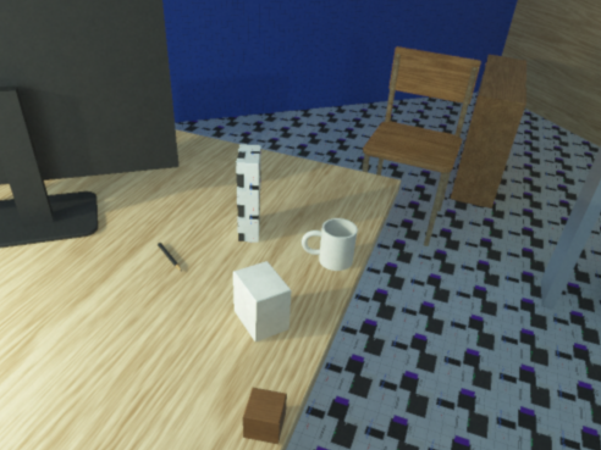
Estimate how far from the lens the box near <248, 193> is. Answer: 95.9 cm
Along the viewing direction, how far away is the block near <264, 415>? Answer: 63.7 cm
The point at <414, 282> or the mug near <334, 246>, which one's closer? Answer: the mug near <334, 246>
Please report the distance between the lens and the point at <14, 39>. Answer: 85.7 cm
